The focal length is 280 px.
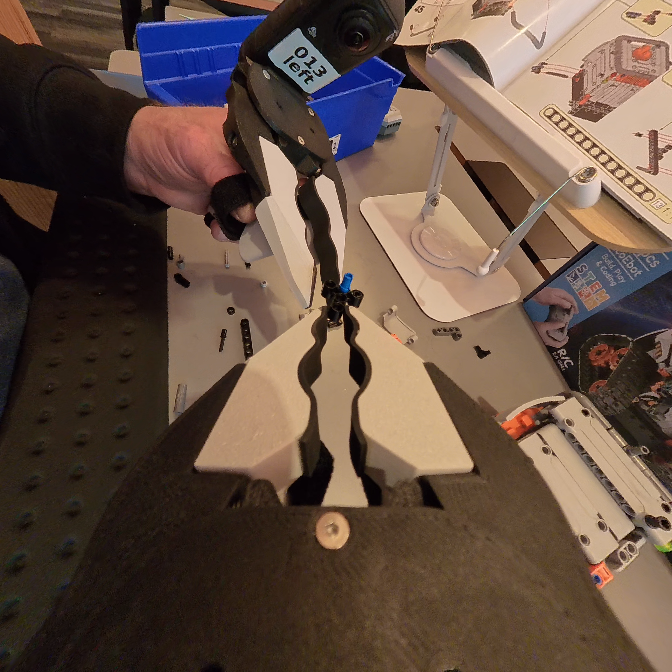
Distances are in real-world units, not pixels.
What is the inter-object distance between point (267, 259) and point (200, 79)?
307 millimetres

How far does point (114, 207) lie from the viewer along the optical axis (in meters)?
0.30

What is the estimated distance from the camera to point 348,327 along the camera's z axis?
4.96 inches

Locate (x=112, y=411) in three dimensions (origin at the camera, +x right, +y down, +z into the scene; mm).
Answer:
(-167, 56, 210)

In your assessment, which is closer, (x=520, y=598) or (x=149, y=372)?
(x=520, y=598)

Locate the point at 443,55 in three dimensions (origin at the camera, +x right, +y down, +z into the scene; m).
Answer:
(0.098, -0.255, 0.257)

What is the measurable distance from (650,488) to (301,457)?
0.25 m

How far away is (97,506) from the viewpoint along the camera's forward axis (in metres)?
0.18

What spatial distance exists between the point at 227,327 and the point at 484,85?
0.31m

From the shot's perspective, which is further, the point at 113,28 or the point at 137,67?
the point at 113,28

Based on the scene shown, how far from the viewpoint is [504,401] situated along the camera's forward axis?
0.30 metres

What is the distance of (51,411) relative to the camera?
0.662 ft

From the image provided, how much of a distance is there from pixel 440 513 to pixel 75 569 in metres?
0.23

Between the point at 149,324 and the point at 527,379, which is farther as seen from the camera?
the point at 527,379

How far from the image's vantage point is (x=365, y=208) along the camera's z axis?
0.41m

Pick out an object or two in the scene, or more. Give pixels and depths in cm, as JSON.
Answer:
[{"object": "blue pin", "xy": [347, 281], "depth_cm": 15.0}]

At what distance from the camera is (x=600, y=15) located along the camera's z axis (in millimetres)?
213

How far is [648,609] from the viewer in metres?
0.23
